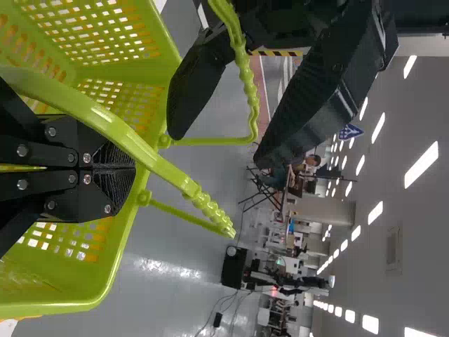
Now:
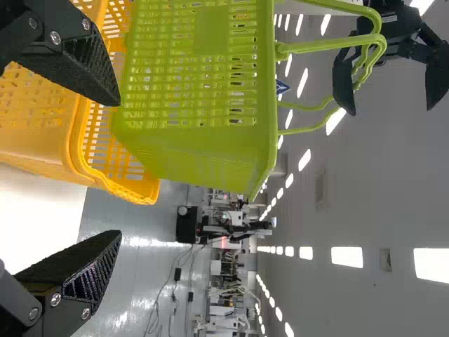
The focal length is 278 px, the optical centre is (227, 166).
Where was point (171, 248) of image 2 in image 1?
[214, 290]
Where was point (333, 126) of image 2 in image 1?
[413, 179]
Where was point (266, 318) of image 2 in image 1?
out of view
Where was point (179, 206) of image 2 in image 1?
[228, 245]
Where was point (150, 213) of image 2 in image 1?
[195, 248]
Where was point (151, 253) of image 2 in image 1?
[191, 292]
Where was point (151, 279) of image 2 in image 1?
[187, 321]
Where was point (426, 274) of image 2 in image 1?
out of view
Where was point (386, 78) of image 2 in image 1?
out of view
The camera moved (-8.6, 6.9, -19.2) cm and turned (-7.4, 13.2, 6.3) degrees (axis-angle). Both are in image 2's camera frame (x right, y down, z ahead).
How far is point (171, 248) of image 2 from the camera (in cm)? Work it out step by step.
In image 1: (214, 290)
Lens distortion: small
Corrected for the turn = (214, 290) rotated by (7.4, -13.2, -6.3) degrees = (162, 256)
Shift in x = 162 - 171 = -9 px, too small to triangulate
Estimated depth ≈ 418.7 cm
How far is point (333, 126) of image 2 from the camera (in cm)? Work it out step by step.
In image 1: (413, 179)
Lens distortion: small
Corrected for the turn = (413, 179) rotated by (7.4, -13.2, -6.3) degrees = (331, 128)
Shift in x = 331 - 333 = -2 px, too small to triangulate
Estimated depth ≈ 515.6 cm
